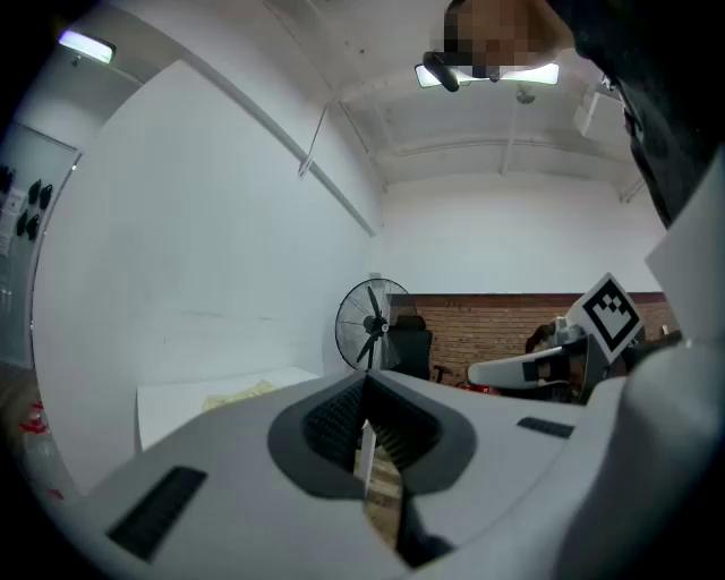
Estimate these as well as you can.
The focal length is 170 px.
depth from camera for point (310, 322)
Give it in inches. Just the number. 43.7
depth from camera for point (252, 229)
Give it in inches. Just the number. 29.3
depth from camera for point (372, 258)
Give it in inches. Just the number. 83.1
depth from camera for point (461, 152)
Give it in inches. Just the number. 63.3
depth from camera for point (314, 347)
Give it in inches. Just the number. 44.2
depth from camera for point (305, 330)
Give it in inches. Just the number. 41.8
